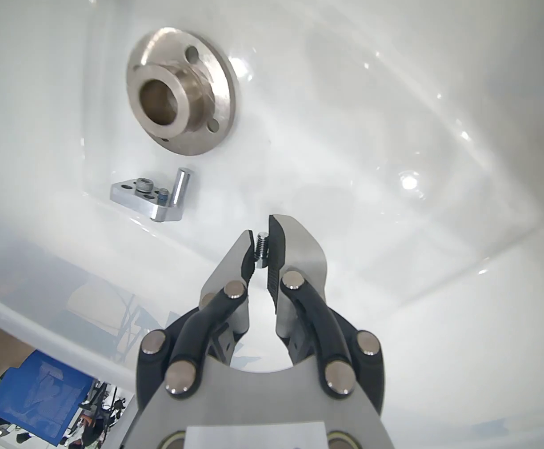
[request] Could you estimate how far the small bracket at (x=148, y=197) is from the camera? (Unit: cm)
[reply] Somewhere near 14 centimeters.
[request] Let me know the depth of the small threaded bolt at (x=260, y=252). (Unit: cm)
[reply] It's roughly 12 centimeters from the lens.
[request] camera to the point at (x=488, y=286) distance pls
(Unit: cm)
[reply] 15 centimeters, roughly.
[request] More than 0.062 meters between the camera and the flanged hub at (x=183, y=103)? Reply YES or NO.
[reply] YES
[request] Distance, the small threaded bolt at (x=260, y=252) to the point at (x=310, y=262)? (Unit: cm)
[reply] Best guess: 3 centimeters.
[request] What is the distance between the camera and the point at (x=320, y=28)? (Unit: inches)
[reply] The point at (x=320, y=28) sits about 3 inches away.
